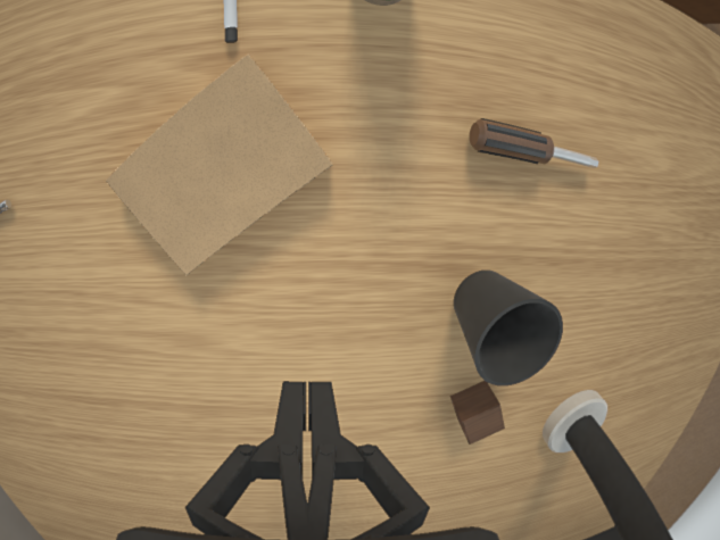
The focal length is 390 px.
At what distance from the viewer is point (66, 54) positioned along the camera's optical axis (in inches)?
7.91

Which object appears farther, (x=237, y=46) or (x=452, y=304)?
(x=452, y=304)

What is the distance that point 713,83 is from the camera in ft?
0.92

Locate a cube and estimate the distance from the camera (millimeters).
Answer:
(478, 412), 339 millimeters

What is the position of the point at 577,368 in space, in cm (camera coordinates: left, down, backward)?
(-24.8, 11.0, -39.1)

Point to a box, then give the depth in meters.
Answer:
(218, 165), 0.233 meters

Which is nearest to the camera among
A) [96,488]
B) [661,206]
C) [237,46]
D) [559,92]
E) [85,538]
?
[237,46]

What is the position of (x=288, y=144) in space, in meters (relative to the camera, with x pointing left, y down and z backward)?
(0.044, -0.079, -0.235)

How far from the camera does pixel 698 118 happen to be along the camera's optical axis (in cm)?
29.5

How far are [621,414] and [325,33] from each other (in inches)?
22.79

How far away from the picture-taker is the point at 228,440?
35.8 centimetres

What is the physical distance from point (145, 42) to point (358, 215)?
0.20m

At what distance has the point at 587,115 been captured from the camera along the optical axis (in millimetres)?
280

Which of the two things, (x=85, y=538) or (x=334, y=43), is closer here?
(x=334, y=43)

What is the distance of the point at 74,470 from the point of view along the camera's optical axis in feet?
1.18

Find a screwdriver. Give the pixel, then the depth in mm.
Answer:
(521, 143), 259 mm

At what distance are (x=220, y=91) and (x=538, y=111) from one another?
0.24m

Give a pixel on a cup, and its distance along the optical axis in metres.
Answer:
[513,333], 0.311 metres

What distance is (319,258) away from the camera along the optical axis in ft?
0.97

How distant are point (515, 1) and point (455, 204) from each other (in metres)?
0.17

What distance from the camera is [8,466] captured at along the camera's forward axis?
34.9 centimetres
